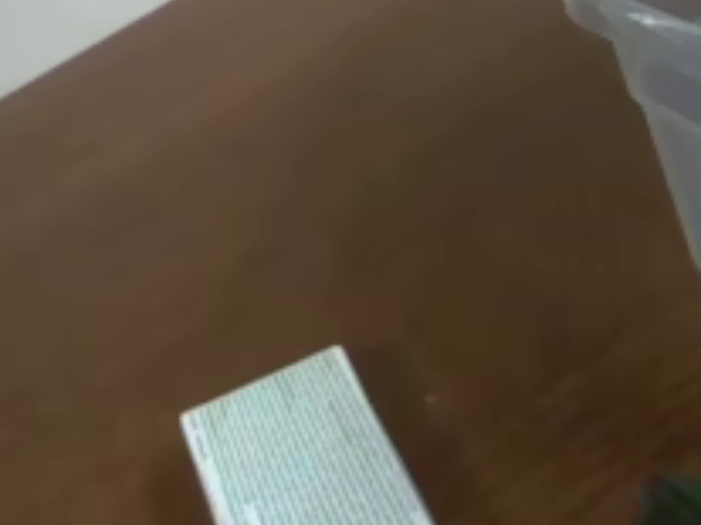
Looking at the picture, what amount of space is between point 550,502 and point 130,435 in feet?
0.453

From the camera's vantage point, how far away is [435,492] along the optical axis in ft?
1.032

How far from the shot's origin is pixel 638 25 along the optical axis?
0.273 metres

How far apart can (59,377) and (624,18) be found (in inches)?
9.25

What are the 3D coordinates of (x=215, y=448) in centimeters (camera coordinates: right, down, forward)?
(-3.8, 5.1, 31.1)

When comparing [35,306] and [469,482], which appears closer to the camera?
[469,482]

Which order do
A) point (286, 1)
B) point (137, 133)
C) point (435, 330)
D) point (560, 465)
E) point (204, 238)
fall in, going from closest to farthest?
point (560, 465)
point (435, 330)
point (204, 238)
point (137, 133)
point (286, 1)

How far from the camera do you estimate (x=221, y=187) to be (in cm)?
45.9

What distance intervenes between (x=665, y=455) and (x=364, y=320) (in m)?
0.105

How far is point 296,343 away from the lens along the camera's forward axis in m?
0.375

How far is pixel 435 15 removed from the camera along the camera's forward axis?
505 millimetres

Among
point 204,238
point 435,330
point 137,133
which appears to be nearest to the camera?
point 435,330

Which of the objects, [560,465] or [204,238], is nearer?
[560,465]

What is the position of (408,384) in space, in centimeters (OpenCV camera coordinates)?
(1.5, 3.6, 34.6)

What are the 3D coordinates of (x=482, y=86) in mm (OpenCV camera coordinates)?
(50, -70, 451)

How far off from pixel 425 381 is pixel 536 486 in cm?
5.1

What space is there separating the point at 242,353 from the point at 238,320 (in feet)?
0.060

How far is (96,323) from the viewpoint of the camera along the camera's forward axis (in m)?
0.418

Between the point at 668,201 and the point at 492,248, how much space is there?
54 millimetres

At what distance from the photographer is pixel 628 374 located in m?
0.324

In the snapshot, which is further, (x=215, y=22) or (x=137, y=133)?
(x=215, y=22)

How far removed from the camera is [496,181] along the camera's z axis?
15.89 inches

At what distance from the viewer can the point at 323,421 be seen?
30.9 cm
